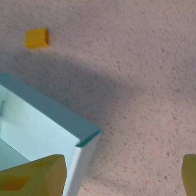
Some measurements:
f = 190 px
Please tell me the depth of the small yellow-orange block at (37,38) as seen from the camera. Give it in cm. Just the number.
35.6
From the camera's viewpoint, is point (144,8) closer in than point (141,126)? Yes or no?
no
How far apart, point to point, are the small yellow-orange block at (37,38) and point (144,8) in cm? Just the number.
20.4
Find the distance between point (99,42) and point (141,126). Give it in cm. Just the number.
16.6
Judging by depth only, is point (99,42) nearer to the viewer than point (136,112)? Yes or no?
no
How far away does point (132,46) sit from the point where this was shot in cm? Just the number.
32.7
Camera distance of point (41,106) in cm? Just the number.
20.3
